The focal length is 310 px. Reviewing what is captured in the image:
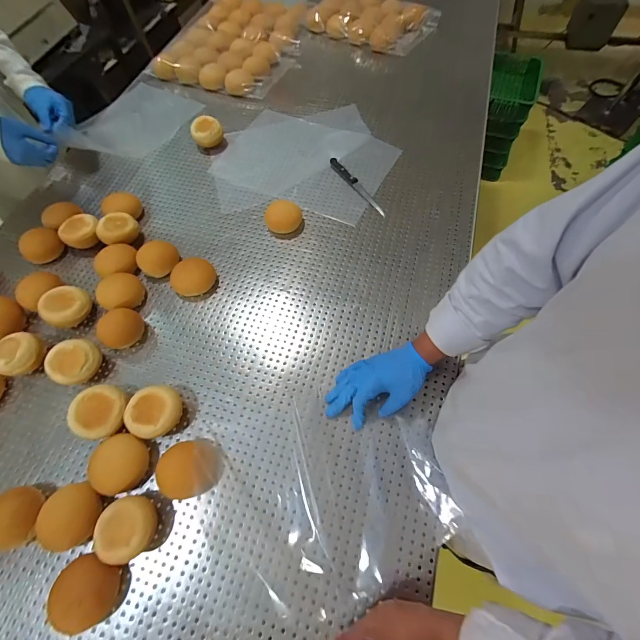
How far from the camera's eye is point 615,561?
185mm

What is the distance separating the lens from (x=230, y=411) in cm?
52.8

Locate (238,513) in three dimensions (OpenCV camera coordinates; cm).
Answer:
(-12.1, 28.7, 46.7)

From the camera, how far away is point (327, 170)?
778 mm

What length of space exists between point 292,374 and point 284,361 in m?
0.028

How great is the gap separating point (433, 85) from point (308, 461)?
57.37 inches

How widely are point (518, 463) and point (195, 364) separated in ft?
1.619

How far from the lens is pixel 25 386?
56.7 cm

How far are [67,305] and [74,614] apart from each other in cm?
46.7

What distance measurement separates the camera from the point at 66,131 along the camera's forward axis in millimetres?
729

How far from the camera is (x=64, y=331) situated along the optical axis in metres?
0.603

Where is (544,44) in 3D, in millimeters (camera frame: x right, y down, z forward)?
(1345, -1656, 1887)

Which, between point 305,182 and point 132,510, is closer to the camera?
point 132,510

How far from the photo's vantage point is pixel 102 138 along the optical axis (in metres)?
0.770

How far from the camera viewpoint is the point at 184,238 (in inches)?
28.02

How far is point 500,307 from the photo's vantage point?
40.8cm

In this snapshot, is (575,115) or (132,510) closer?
(132,510)

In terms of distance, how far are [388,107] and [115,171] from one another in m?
1.039

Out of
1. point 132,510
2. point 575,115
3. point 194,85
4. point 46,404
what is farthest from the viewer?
point 575,115

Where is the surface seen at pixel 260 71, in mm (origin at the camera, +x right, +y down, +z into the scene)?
(-183, -761, 963)

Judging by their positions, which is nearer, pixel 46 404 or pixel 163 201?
pixel 46 404

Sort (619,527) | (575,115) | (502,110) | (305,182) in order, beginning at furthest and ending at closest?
(575,115) > (502,110) > (305,182) > (619,527)

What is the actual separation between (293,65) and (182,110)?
15.36 inches
